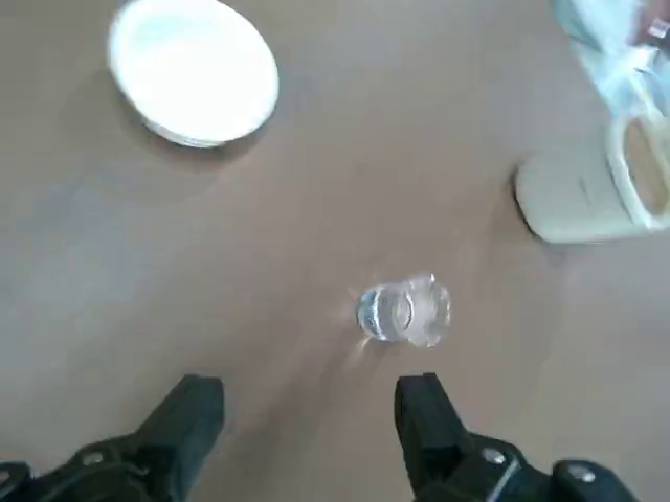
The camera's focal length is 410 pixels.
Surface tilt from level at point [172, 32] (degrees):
73 degrees
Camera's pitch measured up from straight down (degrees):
29 degrees
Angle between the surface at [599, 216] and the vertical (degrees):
5 degrees
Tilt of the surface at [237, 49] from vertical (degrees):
23 degrees
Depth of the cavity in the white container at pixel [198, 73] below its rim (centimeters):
3.9cm
